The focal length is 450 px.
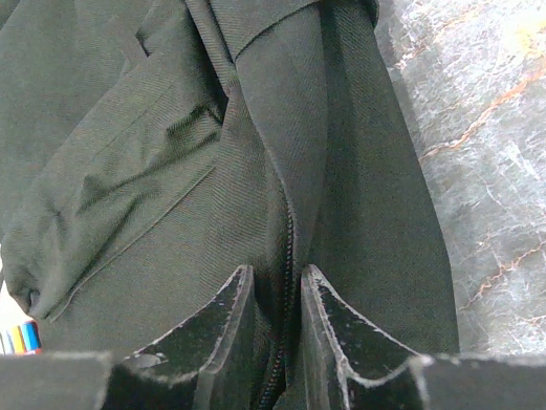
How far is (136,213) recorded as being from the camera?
0.249 metres

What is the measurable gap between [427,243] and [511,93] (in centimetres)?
7.1

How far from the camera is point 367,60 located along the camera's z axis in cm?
17.9

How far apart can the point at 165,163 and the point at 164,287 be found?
0.067 m

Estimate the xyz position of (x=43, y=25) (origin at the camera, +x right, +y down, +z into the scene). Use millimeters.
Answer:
(-147, -115, 296)

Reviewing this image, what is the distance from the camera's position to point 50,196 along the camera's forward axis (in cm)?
25.6

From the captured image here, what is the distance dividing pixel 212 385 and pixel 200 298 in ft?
0.548

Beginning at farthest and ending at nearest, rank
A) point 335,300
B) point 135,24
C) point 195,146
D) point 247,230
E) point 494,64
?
point 135,24 > point 195,146 > point 494,64 > point 247,230 > point 335,300

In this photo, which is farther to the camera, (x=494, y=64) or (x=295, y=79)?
(x=494, y=64)

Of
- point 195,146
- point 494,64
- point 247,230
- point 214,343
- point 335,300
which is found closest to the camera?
point 214,343

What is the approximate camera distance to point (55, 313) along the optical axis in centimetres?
30.5

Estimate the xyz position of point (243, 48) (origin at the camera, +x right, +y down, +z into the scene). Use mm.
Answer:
(-11, -60, 177)

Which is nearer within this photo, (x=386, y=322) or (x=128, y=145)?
(x=386, y=322)

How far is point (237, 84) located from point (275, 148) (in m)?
0.043

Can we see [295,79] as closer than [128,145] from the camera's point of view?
Yes

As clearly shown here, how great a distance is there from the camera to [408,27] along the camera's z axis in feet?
0.693

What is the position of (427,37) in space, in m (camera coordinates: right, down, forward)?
(0.070, -0.076, 0.205)

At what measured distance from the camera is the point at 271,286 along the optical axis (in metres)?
0.148

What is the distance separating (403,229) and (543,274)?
0.058 m

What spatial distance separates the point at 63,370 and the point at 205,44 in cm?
18.6

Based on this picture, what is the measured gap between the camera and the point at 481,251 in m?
0.189

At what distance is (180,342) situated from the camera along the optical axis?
0.274ft

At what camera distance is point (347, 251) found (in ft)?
0.548
